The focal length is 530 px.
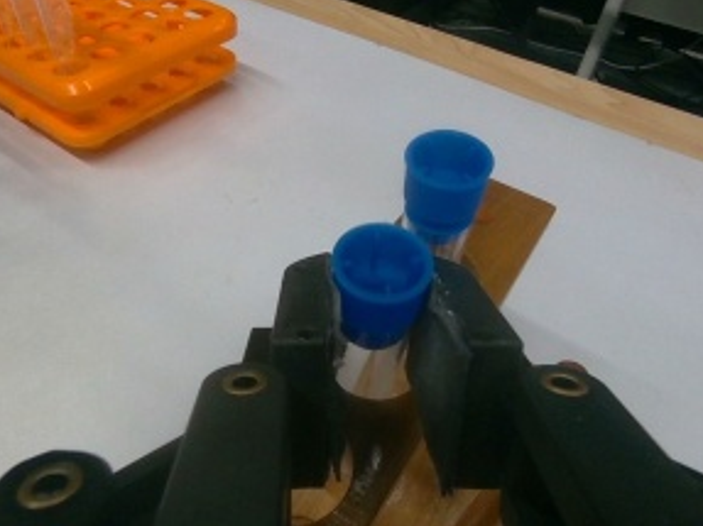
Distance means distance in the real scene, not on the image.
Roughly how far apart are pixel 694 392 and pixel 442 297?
188mm

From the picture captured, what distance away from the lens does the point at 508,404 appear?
0.07m

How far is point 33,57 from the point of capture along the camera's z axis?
0.27 meters

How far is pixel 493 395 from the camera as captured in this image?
75 millimetres

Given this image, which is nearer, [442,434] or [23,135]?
[442,434]

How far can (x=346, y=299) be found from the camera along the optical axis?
82 mm

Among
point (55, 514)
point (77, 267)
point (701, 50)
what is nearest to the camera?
point (55, 514)

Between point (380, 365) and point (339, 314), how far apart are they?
0.01 m

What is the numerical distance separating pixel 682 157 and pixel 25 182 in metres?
0.38

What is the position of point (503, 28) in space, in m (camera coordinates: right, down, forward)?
(0.517, -0.805, 1.868)

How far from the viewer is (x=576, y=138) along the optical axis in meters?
0.34

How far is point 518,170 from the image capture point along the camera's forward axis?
312 mm

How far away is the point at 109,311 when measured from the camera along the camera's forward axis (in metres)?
0.22

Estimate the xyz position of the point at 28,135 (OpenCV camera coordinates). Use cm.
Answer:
(-18.9, -7.5, 30.0)

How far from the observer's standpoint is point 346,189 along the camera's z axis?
288 mm

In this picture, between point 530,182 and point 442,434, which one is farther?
point 530,182

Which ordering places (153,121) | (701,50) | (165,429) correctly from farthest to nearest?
(701,50), (153,121), (165,429)

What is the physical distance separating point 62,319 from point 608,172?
29.9cm

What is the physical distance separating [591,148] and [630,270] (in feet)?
0.33

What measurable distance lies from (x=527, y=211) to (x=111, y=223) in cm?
19.7

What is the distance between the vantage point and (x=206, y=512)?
0.05m

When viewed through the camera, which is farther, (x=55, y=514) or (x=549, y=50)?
(x=549, y=50)

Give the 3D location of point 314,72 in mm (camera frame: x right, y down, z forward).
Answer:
(-26, -133, 373)
